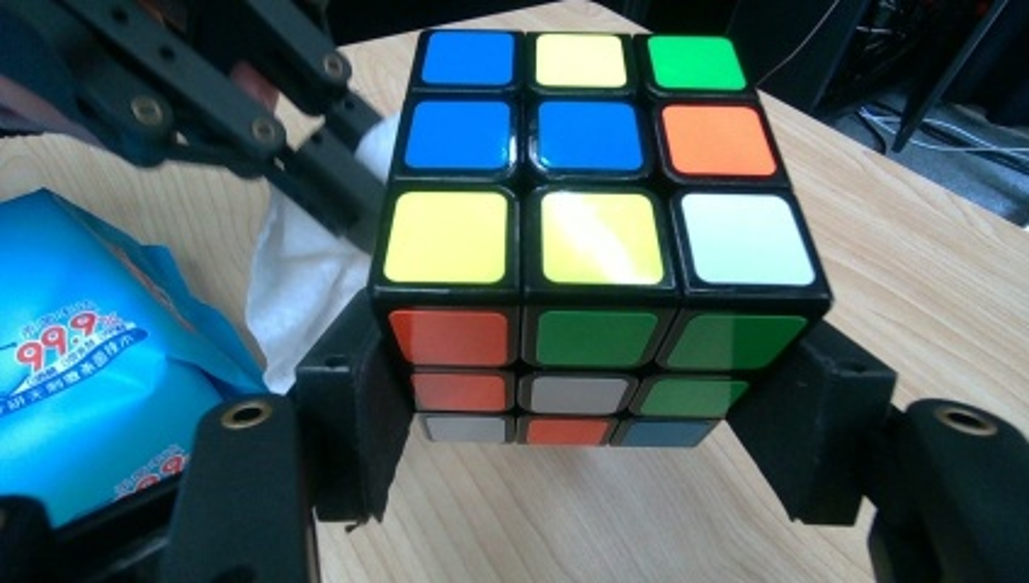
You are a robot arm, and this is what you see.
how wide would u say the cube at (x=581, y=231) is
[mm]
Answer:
48 mm
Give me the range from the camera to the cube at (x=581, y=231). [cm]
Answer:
5.9 cm
